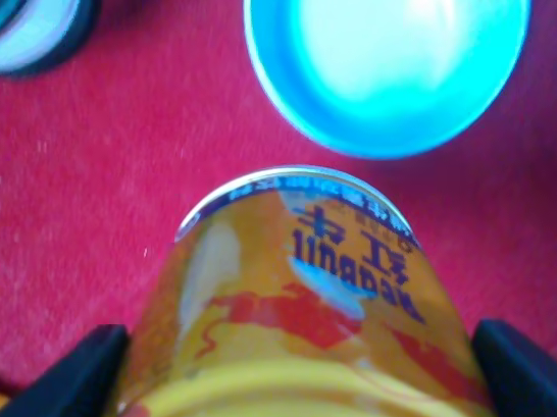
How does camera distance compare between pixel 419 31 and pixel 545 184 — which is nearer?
pixel 419 31

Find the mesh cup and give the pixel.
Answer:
(17, 17)

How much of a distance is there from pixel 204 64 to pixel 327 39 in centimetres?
6.1

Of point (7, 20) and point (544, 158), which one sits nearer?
point (7, 20)

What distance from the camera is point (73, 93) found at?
0.980 feet

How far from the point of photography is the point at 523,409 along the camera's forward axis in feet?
0.31

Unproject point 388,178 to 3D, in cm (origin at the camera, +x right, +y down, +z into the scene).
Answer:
(5.6, -1.5, 31.6)

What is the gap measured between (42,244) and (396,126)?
0.18 metres

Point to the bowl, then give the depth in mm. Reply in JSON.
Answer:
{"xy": [354, 148], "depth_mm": 263}

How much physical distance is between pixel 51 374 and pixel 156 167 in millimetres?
212

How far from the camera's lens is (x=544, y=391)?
0.299 feet

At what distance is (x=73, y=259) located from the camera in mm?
307

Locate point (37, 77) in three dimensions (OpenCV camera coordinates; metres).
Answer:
(-0.114, -0.062, 0.296)

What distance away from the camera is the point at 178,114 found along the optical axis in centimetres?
30.4

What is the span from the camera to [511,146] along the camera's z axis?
1.047 feet

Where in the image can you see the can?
[303, 322]

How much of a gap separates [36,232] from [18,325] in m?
0.05

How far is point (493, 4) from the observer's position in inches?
10.38

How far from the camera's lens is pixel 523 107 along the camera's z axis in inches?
12.48
